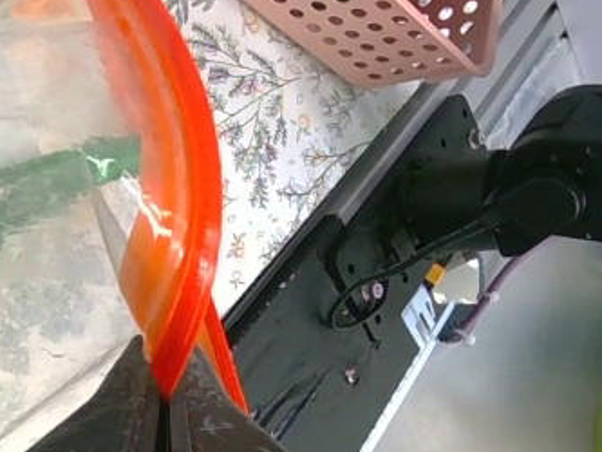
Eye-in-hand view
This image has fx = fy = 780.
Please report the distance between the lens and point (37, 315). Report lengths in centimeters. ~31.8 cm.
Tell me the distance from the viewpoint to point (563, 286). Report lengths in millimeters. ~715 mm.
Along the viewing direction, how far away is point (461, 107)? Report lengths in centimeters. ~59.2 cm.
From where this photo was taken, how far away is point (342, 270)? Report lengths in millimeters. ~472 mm.
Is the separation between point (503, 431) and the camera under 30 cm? No.
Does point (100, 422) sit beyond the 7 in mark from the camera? No.
